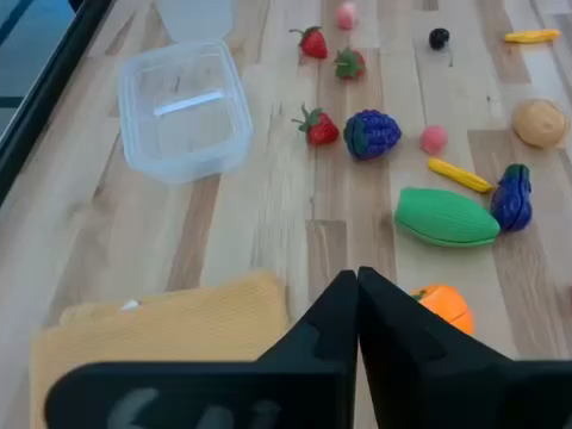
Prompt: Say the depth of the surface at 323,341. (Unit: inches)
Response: ~2.5 inches.

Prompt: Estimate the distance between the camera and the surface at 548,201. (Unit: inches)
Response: ~13.9 inches.

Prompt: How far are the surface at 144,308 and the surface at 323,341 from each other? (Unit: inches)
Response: ~10.8 inches.

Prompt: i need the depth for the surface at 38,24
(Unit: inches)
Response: ~82.3 inches.

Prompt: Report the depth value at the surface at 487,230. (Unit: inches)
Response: ~12.2 inches.

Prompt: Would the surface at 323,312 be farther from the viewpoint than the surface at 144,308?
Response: Nope.

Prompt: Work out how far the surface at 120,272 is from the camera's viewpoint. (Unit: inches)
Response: ~14.3 inches.

